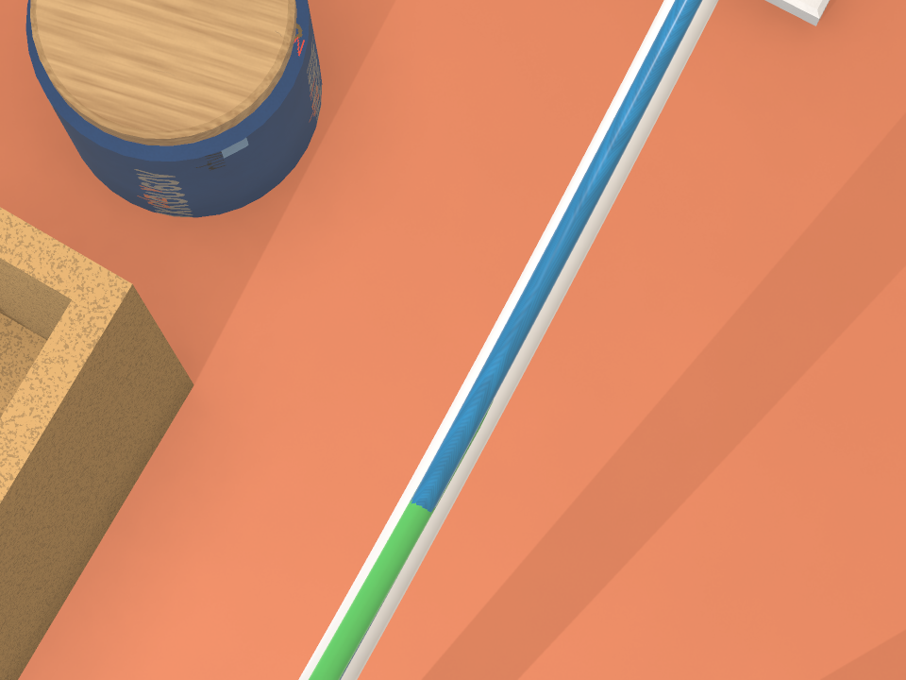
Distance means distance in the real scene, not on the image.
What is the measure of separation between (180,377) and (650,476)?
0.525 feet

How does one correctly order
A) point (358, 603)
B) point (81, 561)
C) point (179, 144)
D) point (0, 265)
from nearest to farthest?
point (358, 603) → point (0, 265) → point (179, 144) → point (81, 561)

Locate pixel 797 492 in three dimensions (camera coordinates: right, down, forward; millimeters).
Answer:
(114, 50, 1160)

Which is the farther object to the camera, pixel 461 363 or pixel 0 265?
pixel 461 363

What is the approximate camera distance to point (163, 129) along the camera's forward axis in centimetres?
104.9

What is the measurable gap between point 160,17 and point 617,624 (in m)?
0.257

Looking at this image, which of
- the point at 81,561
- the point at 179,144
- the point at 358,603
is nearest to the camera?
the point at 358,603

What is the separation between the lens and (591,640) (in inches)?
45.41

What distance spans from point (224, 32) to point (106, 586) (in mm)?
207

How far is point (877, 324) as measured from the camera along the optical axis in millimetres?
1167

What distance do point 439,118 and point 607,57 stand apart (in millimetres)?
60

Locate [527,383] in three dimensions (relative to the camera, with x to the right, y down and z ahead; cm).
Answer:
(2.5, 1.5, 116.5)

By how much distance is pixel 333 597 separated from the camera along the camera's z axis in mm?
1156

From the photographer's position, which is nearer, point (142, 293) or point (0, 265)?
point (0, 265)

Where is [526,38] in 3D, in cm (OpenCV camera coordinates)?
(2.5, -10.1, 118.1)

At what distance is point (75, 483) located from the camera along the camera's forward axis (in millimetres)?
1040

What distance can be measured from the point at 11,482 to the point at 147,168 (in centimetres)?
17.1

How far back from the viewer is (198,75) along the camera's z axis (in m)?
1.052

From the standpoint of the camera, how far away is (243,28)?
105.4cm

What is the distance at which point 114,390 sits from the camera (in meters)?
1.016

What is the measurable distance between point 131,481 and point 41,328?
6.2 cm

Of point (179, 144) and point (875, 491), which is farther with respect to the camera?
point (875, 491)

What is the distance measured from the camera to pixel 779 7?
1.180 m
